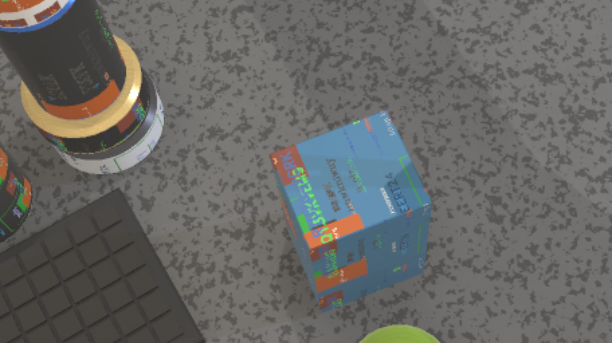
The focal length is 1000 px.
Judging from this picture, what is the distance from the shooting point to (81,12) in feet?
1.93

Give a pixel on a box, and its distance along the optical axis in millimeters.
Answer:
(353, 209), 574 millimeters

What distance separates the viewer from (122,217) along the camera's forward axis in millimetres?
709

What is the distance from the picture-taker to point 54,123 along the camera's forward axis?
2.229ft

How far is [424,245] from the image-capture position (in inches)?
25.15

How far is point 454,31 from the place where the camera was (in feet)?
2.52

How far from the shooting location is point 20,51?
593mm

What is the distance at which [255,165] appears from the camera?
73.4 centimetres

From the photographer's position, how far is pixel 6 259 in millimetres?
703

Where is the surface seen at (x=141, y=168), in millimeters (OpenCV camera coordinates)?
(-121, -3, 739)
